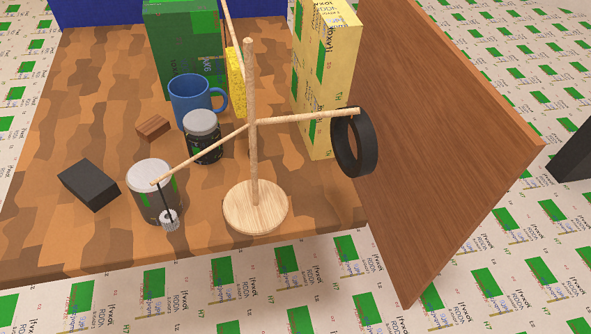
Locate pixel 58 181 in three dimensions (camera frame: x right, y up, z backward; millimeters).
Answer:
(-464, -29, -710)

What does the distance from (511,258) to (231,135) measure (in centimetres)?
130.2

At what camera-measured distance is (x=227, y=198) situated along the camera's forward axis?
689mm

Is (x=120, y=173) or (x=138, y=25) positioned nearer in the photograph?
(x=120, y=173)

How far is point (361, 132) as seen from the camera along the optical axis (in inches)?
18.80

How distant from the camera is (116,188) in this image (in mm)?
681

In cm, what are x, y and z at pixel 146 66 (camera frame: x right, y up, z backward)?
(-39.7, 26.9, -96.9)

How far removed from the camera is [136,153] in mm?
769

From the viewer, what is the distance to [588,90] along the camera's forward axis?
2.095m

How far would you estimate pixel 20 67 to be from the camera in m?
1.944

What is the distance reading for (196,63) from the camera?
0.824m

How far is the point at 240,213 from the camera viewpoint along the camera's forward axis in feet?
2.198

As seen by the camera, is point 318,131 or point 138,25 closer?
point 318,131

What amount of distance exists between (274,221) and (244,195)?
0.268 feet

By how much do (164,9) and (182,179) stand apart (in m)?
0.346

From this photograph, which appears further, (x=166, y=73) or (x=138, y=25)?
(x=138, y=25)

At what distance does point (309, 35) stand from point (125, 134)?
0.461 meters
